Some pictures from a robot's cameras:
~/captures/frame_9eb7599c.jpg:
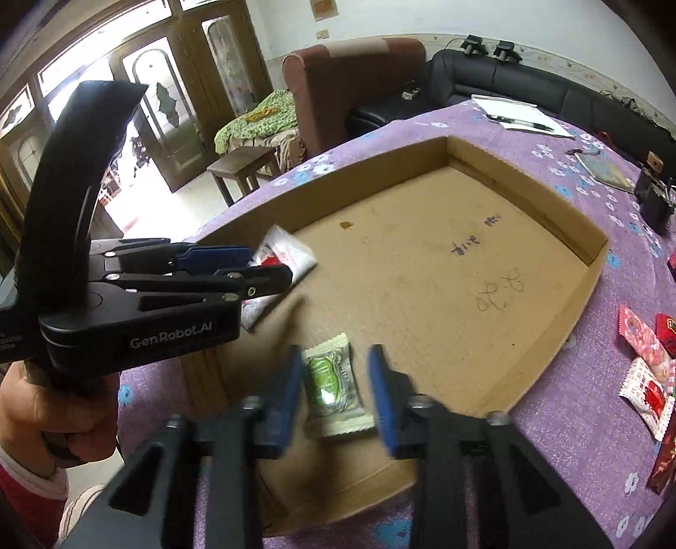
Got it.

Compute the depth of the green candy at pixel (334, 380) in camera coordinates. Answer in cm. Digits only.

11.6

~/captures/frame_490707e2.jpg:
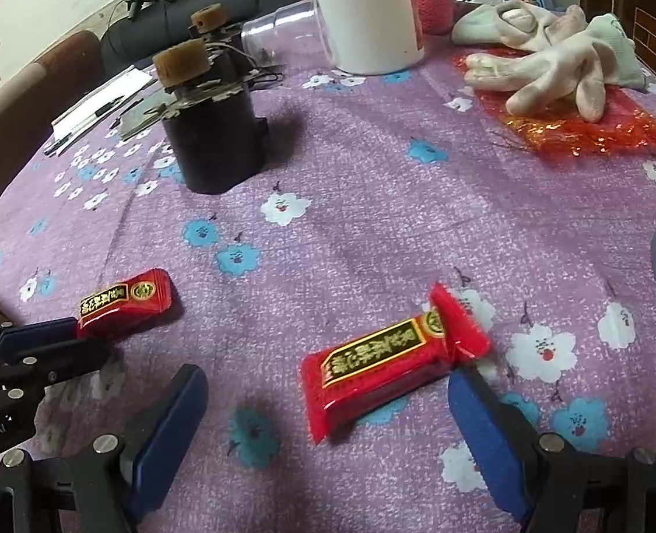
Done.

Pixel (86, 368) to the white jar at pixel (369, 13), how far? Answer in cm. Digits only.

30.2

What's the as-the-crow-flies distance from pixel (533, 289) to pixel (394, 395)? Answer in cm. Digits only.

6.8

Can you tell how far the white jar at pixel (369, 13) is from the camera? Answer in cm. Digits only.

22.8

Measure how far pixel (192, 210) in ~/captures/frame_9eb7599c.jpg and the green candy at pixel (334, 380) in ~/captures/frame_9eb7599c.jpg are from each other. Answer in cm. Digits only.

233.3

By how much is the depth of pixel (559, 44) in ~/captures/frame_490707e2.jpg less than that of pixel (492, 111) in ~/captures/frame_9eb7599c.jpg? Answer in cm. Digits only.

19.3

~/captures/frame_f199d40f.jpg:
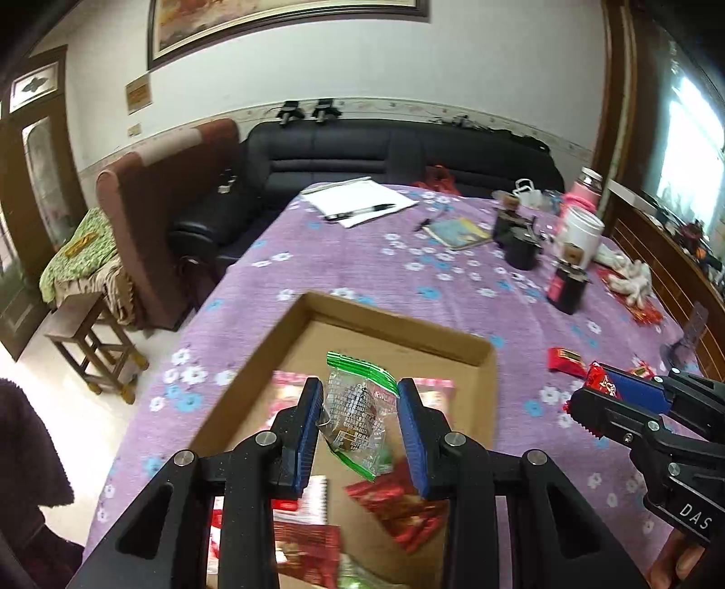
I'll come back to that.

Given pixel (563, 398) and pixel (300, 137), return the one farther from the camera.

pixel (300, 137)

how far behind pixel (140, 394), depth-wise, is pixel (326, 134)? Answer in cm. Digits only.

23.1

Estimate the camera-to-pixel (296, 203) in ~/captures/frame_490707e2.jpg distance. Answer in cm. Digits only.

18.8

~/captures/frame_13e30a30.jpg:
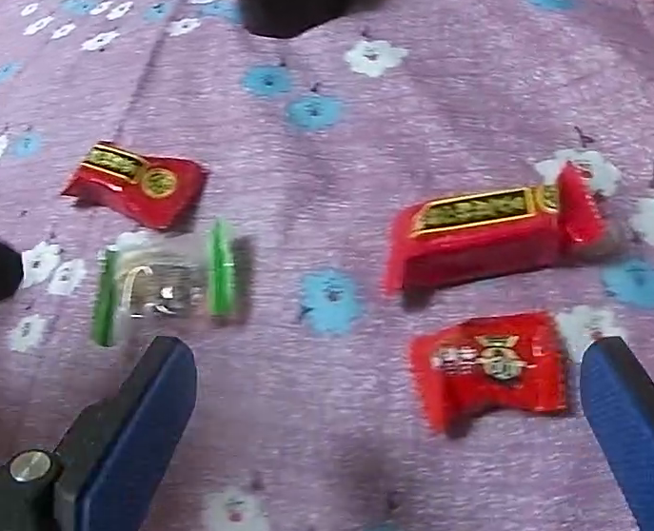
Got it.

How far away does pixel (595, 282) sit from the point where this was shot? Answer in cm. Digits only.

16.1

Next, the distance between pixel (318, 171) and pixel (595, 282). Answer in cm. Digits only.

10.8

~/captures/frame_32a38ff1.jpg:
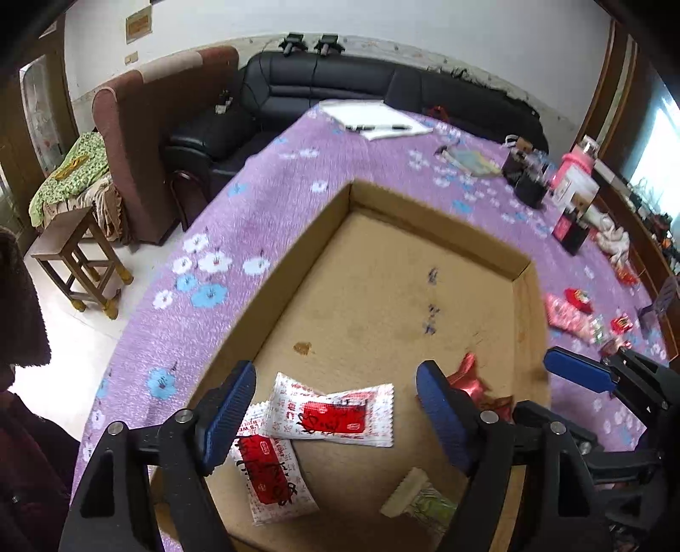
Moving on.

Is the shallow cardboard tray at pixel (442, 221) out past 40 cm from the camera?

Nope

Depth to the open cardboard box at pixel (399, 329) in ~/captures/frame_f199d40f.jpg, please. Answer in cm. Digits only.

27.5

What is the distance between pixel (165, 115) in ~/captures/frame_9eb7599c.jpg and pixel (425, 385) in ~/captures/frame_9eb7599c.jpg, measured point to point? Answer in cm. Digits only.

312.5

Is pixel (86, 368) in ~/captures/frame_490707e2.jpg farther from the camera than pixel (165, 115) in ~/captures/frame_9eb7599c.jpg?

Nope

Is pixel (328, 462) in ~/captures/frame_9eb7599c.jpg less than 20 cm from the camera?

Yep

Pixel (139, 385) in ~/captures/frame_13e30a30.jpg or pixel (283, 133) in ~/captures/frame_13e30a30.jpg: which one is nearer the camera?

pixel (139, 385) in ~/captures/frame_13e30a30.jpg

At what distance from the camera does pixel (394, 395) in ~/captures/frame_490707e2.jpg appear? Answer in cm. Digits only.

11.5

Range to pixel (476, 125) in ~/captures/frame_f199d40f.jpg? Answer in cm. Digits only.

120.3

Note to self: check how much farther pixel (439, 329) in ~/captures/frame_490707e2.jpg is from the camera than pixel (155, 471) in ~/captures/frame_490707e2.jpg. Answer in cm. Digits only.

4.7

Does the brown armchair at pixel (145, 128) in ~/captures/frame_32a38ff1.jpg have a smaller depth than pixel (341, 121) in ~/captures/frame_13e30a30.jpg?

Nope

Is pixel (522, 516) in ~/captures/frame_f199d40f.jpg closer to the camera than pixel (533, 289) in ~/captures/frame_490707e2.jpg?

Yep

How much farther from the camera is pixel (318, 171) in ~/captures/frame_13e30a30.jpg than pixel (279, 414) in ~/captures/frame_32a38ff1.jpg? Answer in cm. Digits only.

8.7

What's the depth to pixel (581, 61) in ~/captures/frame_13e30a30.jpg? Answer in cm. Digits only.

19.1

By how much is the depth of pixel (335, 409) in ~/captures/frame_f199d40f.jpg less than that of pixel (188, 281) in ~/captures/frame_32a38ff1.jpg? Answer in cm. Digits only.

7.2

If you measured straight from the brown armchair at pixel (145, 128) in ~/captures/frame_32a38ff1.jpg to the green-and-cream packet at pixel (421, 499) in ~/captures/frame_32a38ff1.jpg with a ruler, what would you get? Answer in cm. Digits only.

132.7

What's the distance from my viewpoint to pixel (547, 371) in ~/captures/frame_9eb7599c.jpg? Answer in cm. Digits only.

11.4

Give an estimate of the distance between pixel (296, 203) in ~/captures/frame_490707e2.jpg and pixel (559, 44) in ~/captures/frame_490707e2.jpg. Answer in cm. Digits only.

21.4

